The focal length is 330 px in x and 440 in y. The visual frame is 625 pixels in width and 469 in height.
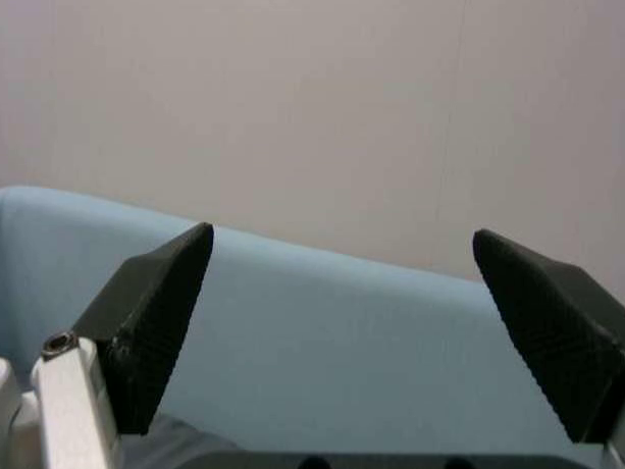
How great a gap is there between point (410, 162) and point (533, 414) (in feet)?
0.928

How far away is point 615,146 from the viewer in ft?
1.407

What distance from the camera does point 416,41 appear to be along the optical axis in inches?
19.24

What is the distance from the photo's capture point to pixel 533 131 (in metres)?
0.452

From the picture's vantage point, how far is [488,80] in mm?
465

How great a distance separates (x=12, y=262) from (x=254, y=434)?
0.463m

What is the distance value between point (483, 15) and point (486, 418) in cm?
40.4

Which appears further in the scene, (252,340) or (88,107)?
(88,107)

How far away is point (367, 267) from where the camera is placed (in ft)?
1.299

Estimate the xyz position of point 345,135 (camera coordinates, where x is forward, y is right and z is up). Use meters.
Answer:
(0.515, 0.051, 0.116)

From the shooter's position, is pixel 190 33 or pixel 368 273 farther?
pixel 190 33

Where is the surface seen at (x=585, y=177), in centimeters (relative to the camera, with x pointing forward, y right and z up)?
(43.7, 36.9, 5.7)

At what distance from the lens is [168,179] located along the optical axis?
0.592 metres

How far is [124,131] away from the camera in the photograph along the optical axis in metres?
0.615

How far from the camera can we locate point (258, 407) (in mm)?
421

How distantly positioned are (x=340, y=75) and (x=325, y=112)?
0.156 ft

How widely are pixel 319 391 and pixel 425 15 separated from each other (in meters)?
0.425

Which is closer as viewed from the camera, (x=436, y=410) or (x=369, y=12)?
(x=436, y=410)

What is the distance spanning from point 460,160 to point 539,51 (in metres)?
0.150

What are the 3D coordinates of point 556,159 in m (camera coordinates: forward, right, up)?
(0.445, 0.334, 0.077)

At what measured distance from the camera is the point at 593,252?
436 mm
